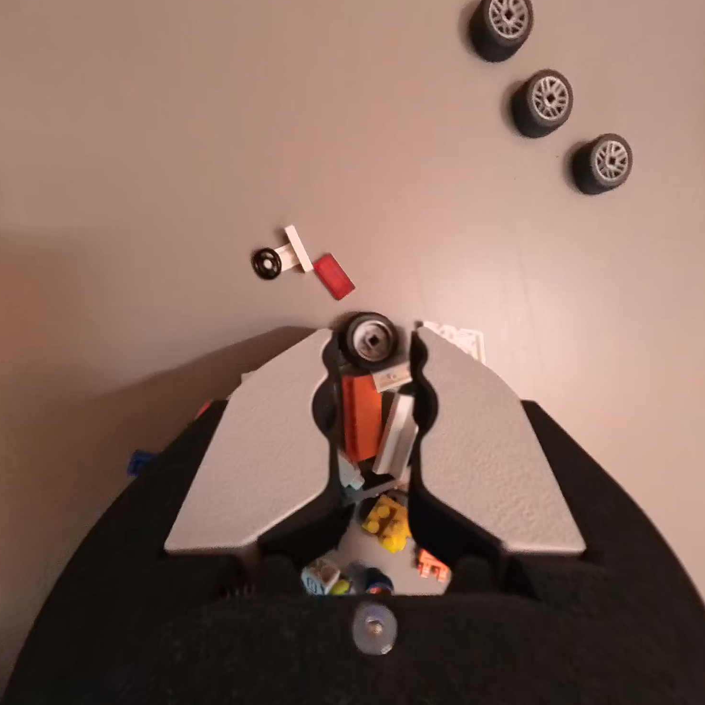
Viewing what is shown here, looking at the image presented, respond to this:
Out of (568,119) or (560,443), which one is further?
(568,119)

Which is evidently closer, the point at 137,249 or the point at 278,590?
the point at 278,590

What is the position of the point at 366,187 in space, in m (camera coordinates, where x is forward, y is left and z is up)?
(0.144, -0.006, 0.061)

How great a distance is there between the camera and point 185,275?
0.14 meters

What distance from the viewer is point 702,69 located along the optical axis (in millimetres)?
156

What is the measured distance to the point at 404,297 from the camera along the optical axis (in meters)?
0.15

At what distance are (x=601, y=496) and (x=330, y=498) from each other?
0.05 metres

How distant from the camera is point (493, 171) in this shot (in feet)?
0.49

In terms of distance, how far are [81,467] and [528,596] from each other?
150 millimetres

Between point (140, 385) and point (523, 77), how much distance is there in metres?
0.18

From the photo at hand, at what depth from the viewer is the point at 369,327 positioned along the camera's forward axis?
0.14 metres

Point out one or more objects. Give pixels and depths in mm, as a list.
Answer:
- grey table (115,75): 130 mm
- orange brick (360,417): 143 mm
- black steering wheel (267,264): 139 mm
- red tile (333,276): 144 mm

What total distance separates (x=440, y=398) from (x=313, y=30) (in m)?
0.13

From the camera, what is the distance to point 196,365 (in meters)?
0.14

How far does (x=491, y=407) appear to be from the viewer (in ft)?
0.30

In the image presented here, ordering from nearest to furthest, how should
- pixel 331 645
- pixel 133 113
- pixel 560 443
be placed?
pixel 331 645, pixel 560 443, pixel 133 113

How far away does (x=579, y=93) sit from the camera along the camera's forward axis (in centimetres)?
15.0

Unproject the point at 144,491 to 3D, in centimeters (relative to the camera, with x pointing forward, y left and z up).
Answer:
(7.4, 3.9, -2.6)
